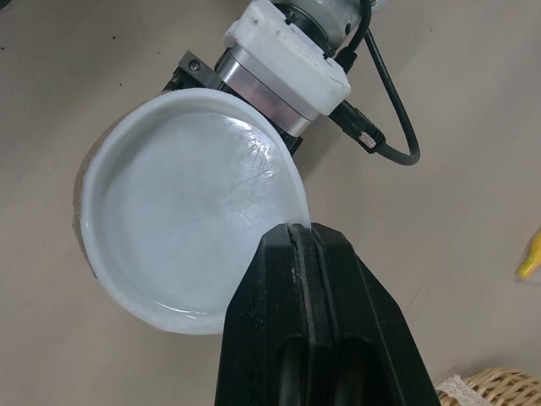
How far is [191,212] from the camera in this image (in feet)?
0.348

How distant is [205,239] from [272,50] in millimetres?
66

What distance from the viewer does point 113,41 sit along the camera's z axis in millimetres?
207

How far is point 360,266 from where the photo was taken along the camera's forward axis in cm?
7.3

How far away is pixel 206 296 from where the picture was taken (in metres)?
0.106

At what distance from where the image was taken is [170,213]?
10.4cm

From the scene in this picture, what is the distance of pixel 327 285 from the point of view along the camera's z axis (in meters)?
0.065

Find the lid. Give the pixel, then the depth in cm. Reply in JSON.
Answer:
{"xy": [185, 228], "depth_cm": 10.6}

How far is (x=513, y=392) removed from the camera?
307mm

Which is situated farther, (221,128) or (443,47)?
(443,47)

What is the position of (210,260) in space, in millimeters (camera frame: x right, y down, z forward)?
(-20, 18, 107)

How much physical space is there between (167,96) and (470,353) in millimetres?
393

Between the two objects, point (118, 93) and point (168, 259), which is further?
point (118, 93)

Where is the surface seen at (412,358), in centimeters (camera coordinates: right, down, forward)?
(2.5, 2.8, 5.8)

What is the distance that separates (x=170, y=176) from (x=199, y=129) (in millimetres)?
17

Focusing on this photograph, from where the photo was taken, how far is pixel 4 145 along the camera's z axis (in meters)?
0.188

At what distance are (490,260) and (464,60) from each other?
20.5 centimetres

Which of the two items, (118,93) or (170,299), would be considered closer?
(170,299)
